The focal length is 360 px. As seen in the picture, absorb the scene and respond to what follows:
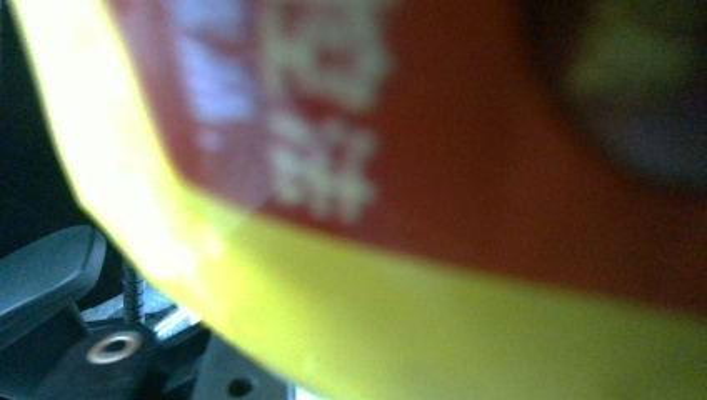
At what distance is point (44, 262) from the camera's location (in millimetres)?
234

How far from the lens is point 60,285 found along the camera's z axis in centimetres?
21.7

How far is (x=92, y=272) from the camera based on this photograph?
22.6 centimetres

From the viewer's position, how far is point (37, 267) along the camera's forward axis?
0.762ft
